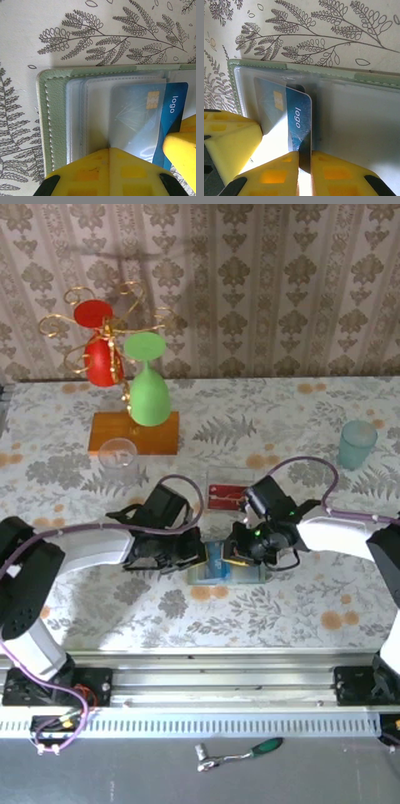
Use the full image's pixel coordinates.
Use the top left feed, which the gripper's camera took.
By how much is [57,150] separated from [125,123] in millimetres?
40

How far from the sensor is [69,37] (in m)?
0.073

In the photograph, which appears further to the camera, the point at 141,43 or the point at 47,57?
the point at 141,43

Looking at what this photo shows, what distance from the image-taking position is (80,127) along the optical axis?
0.080 meters

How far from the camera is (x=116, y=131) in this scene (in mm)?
91

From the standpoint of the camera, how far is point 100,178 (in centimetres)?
6.2

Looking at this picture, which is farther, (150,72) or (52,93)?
(150,72)

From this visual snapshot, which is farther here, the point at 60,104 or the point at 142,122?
the point at 142,122

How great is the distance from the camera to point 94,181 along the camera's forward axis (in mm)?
60

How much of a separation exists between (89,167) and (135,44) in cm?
7.2

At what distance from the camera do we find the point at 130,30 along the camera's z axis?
0.292ft

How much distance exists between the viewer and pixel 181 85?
0.099 metres

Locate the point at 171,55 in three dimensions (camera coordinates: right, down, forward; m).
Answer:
(0.055, -0.031, 0.115)

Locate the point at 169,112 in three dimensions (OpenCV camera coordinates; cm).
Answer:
(4.7, 1.0, 10.3)

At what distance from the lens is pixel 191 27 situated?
117 mm

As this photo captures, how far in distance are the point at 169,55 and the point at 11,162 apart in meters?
0.117

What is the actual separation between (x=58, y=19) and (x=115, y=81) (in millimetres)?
38
